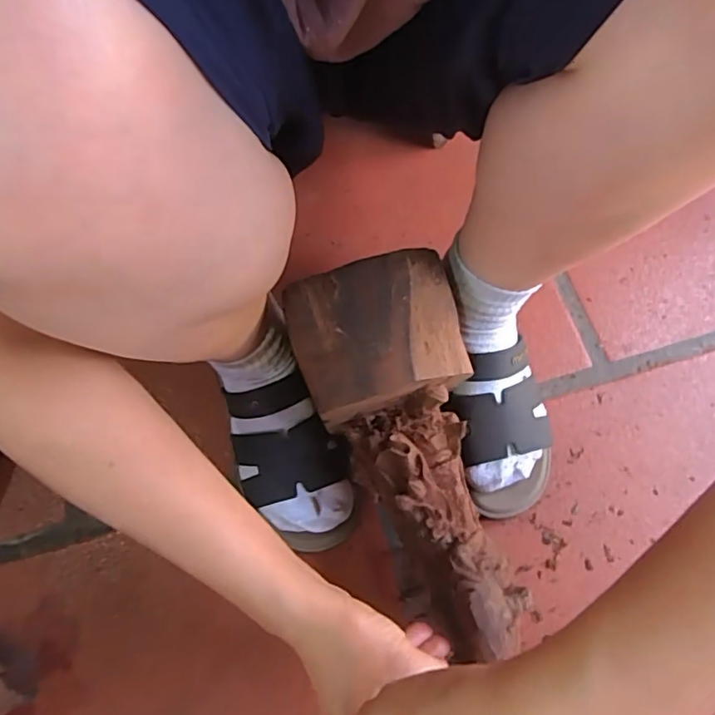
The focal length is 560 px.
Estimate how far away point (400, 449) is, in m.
0.363
